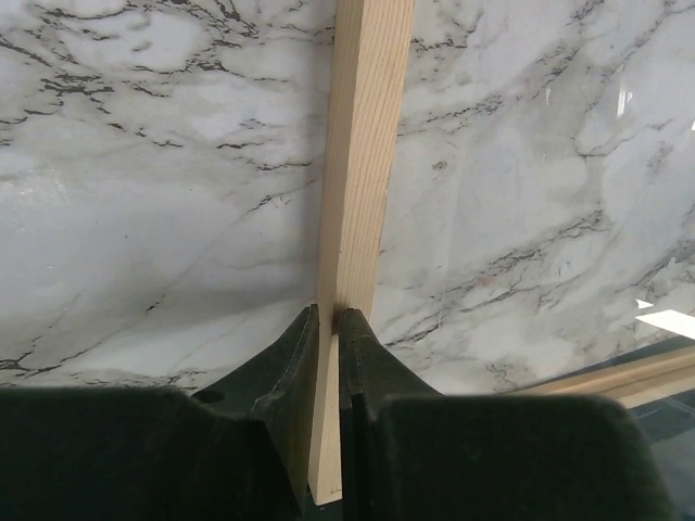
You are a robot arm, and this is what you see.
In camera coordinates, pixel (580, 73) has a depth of 6.4 inches.
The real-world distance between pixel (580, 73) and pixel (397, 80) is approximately 3.4 inches.
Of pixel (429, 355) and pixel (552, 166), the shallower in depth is pixel (552, 166).
